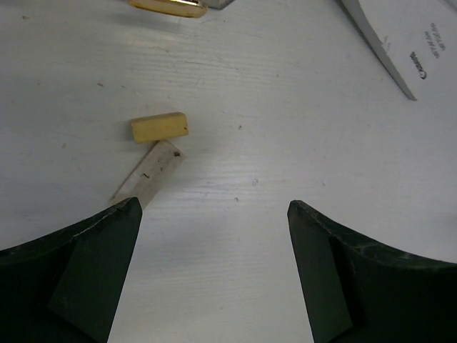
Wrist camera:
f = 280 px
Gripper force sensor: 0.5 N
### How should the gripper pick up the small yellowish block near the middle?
Grip it gently across its narrow sides.

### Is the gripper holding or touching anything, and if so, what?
Nothing; it looks empty.

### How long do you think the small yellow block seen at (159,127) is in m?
~0.033 metres

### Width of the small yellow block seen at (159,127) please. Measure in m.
~0.015 metres

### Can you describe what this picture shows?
A dimly lit, pale surface with a few small blocks and a printed white item on it, seen between two dark gripper fingers.

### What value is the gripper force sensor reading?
The gripper force sensor reads 0.5 N.

